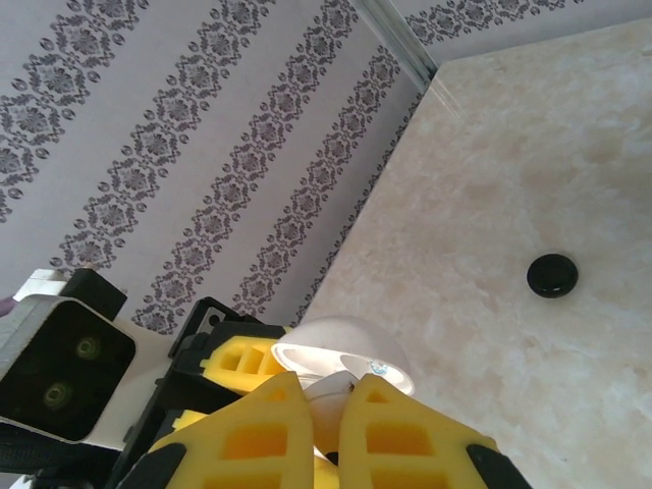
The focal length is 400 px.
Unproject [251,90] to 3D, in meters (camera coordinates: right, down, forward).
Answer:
(-0.121, -0.255, 0.641)

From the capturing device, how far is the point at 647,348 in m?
0.350

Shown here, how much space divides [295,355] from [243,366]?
38 mm

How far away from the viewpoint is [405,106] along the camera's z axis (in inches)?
32.47

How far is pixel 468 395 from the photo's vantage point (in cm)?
44.1

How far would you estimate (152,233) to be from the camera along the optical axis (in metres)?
0.602

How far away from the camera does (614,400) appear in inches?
13.74

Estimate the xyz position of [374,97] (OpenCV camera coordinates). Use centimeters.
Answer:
(9.4, -29.5, 77.9)

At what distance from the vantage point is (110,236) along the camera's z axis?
571mm

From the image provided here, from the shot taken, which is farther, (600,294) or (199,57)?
(199,57)

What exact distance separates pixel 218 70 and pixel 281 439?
0.636m

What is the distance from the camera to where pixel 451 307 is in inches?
20.01

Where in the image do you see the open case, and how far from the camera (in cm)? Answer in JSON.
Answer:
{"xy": [346, 357], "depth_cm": 11.8}

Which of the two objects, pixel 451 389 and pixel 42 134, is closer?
pixel 451 389

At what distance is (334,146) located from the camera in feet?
2.466

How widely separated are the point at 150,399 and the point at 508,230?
0.457 m

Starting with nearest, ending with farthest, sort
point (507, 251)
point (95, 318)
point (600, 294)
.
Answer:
point (95, 318)
point (600, 294)
point (507, 251)

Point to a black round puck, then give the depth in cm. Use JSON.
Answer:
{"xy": [552, 275], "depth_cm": 41.9}
